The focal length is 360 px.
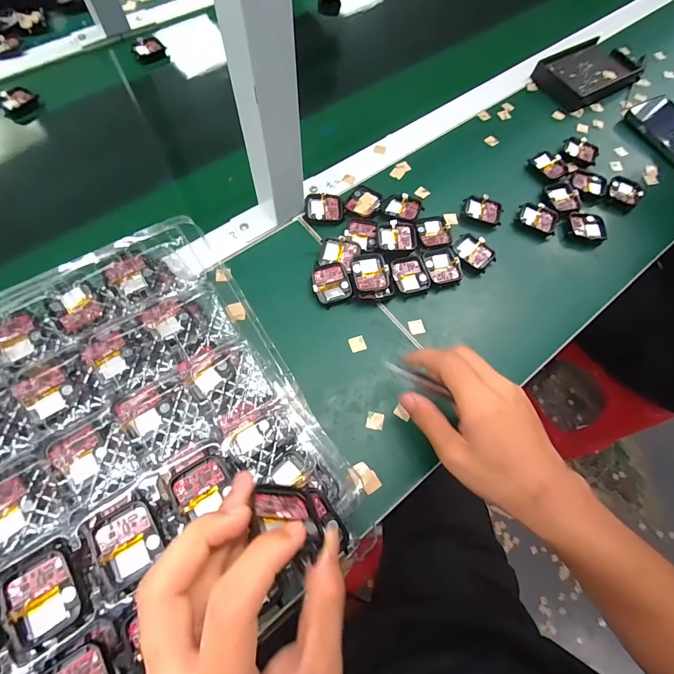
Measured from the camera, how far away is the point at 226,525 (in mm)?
171

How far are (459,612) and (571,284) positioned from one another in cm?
39.5

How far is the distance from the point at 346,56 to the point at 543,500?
2.196 meters

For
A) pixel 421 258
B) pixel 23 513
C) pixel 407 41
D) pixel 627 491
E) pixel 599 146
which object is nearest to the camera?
pixel 23 513

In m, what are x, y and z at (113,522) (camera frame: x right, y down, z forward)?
(-0.140, 0.117, 0.225)

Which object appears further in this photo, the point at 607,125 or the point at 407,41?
the point at 407,41

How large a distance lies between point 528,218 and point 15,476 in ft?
1.756

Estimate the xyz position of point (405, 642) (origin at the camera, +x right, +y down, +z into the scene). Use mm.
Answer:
(70, 314, 368)

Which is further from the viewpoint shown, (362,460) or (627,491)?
(627,491)

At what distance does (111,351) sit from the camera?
0.281m

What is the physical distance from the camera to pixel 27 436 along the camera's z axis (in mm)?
243

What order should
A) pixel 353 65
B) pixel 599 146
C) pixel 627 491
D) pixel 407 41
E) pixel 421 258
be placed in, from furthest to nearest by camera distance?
1. pixel 353 65
2. pixel 407 41
3. pixel 627 491
4. pixel 599 146
5. pixel 421 258

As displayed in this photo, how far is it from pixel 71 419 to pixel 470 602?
16.92 inches

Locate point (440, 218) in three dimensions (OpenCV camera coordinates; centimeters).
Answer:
(12.1, -13.8, 41.7)

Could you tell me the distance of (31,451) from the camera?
24.2cm

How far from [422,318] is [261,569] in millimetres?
283

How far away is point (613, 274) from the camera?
1.464 ft

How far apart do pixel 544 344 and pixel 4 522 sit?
0.513 meters

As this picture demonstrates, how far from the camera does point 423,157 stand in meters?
0.469

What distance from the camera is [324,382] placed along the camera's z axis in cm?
34.4

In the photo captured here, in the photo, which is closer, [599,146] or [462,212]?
[462,212]

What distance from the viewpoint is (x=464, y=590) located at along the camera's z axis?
1.335 feet

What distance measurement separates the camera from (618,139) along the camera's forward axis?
0.505 meters
